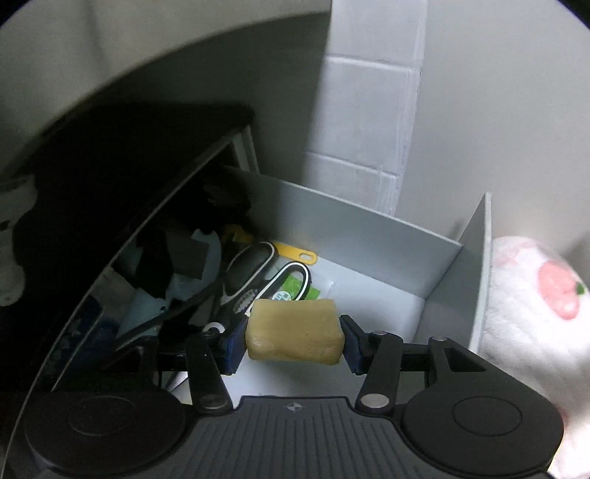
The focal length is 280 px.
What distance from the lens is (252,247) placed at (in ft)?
1.01

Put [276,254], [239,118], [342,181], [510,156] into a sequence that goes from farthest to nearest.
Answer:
[276,254]
[342,181]
[239,118]
[510,156]

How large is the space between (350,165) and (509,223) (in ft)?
0.52

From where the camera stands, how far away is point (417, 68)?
0.14 m

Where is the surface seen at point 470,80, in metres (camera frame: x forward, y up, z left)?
(0.127, 0.118, -0.116)

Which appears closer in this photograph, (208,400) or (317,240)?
(208,400)

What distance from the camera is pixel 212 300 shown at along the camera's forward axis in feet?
0.91

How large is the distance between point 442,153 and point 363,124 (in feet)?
0.22

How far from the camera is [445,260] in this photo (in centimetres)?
21.4

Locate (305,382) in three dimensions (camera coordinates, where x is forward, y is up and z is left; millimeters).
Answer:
(232, -115, -8)

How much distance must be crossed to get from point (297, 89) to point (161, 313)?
0.23m

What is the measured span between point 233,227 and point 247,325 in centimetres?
18.7

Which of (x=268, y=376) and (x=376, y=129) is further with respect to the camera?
(x=268, y=376)

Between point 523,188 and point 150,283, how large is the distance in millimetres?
340

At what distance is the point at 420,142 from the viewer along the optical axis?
18.7 centimetres

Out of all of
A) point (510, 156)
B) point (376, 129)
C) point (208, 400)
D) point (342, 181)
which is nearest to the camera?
point (208, 400)

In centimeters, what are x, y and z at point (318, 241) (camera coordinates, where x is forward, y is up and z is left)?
(28.3, 1.6, -2.2)

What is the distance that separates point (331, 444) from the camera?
0.153 feet

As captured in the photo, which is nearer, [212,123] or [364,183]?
[212,123]

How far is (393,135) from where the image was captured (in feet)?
0.64

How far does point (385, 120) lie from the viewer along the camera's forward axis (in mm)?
189

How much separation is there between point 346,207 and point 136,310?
0.22 meters

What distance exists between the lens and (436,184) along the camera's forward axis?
0.21m
